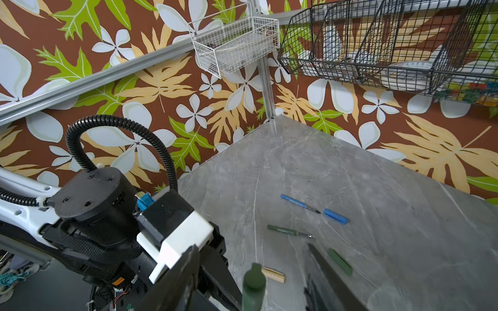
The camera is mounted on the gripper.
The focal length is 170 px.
sideways move to the dark green stick pen at (284, 230) (cm; use signs: + is right) = 9
the dark green stick pen at (284, 230) z-depth (cm) = 47
